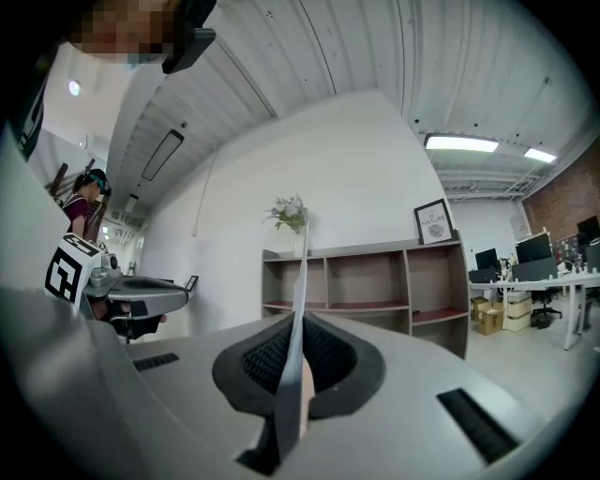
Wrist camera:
quick q: the shelf near column 375, row 291 under 13 inches from the cam?
No.
Which would the camera see as farther away: the spot at pixel column 191, row 303 or the spot at pixel column 373, row 144?
The spot at pixel column 191, row 303.
how about the spot at pixel column 347, row 280, is it farther than 10 inches from the camera
Yes.
